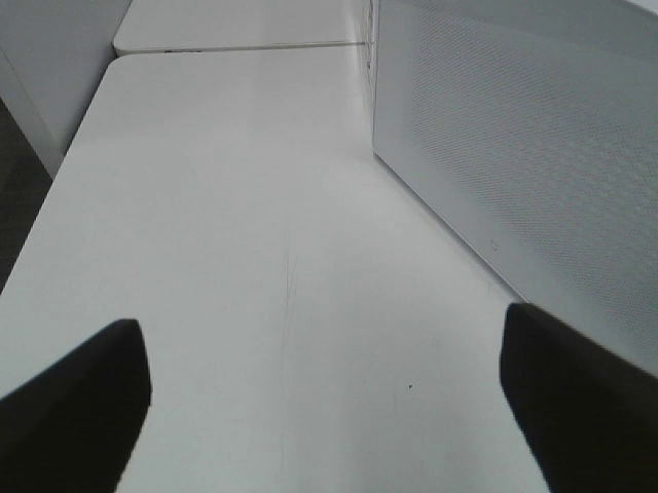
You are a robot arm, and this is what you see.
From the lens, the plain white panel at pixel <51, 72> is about 560 millimetres away.
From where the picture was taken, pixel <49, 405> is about 82 millimetres away.
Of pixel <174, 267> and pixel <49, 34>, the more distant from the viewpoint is pixel <49, 34>.
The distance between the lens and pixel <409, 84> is 436 millimetres.
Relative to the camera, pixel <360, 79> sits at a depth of 645 millimetres.
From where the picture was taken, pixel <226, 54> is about 697 millimetres away.
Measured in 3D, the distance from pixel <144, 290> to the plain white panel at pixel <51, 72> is 287 millimetres.
